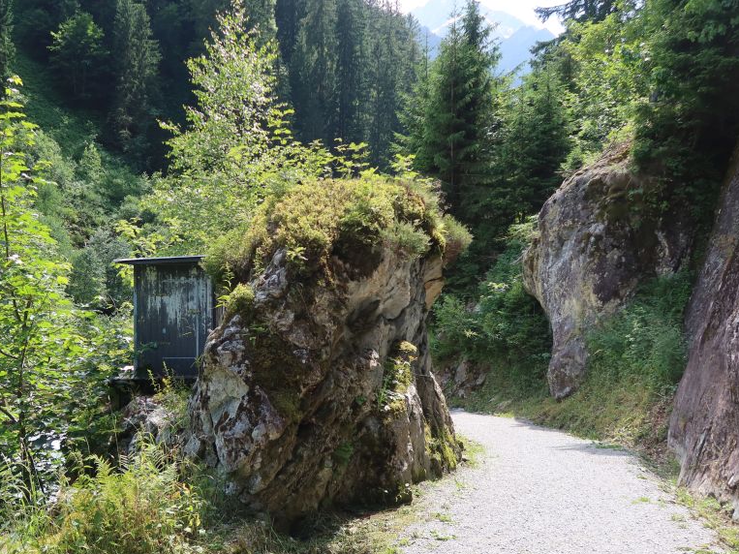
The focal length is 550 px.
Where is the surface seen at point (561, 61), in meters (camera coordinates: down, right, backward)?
(-10.62, 9.45, -26.11)

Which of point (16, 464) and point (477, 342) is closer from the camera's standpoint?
point (16, 464)

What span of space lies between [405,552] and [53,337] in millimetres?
4008

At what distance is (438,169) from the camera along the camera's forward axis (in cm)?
2127

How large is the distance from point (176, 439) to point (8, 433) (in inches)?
56.6

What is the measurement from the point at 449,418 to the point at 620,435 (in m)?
3.59

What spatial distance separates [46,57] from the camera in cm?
5710

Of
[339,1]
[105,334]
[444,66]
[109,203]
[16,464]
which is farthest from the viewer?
[339,1]

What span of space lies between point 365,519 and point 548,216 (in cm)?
1041

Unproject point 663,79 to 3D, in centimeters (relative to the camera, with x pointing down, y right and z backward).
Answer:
(-336, 502, -895)

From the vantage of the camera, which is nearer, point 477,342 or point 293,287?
point 293,287

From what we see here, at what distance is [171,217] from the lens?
11287 millimetres

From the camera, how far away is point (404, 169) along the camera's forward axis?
882 centimetres

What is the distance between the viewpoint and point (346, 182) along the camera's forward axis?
661 cm

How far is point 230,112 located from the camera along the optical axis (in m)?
12.4

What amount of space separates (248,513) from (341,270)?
2449mm

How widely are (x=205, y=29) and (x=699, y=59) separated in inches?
2203

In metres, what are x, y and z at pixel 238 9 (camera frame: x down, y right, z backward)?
(-6.89, -3.34, -14.01)

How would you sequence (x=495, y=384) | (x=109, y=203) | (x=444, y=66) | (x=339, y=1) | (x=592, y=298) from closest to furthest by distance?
(x=592, y=298) < (x=495, y=384) < (x=444, y=66) < (x=109, y=203) < (x=339, y=1)

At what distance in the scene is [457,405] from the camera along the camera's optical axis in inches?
673

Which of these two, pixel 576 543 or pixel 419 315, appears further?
pixel 419 315

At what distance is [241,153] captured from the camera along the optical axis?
1098cm

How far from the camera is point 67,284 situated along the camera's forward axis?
560cm
